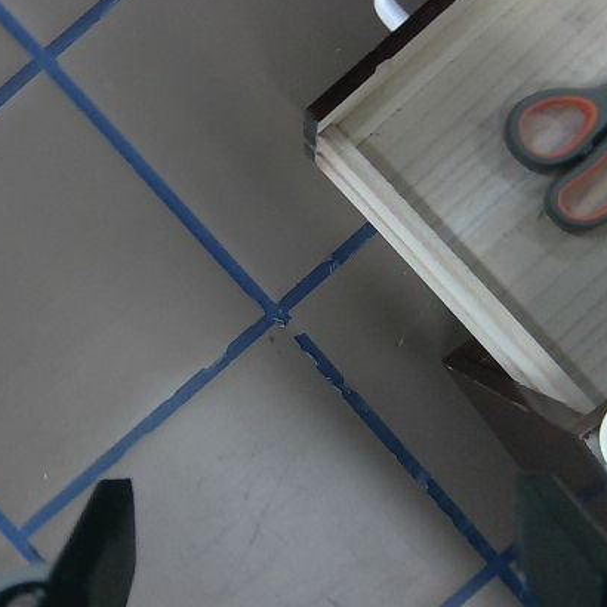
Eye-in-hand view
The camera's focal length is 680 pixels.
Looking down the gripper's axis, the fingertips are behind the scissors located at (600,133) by 21.9cm.
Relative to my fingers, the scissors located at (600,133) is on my right.
